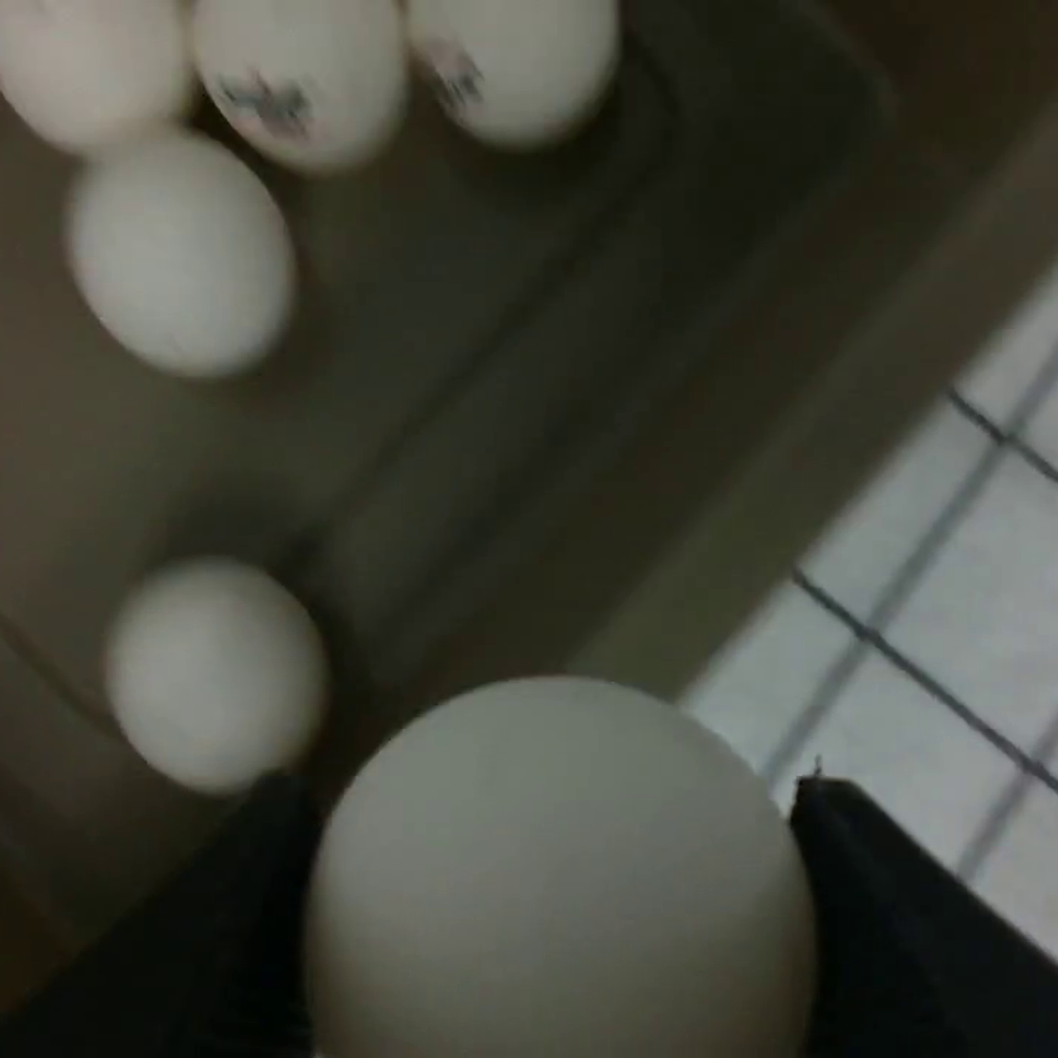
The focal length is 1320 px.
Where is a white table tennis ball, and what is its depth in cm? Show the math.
Position in the image: (562, 905)
Edge pixels: (315, 867), (803, 867)
Size in the image = 803 − 315 = 488 px
Real size ≈ 3.7 cm
Depth = focal length × real size ÷ size in the image = 1320 × 3.7 ÷ 488 = 10.0 cm
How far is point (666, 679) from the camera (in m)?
0.169
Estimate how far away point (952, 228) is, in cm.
17.1
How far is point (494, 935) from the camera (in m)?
0.095
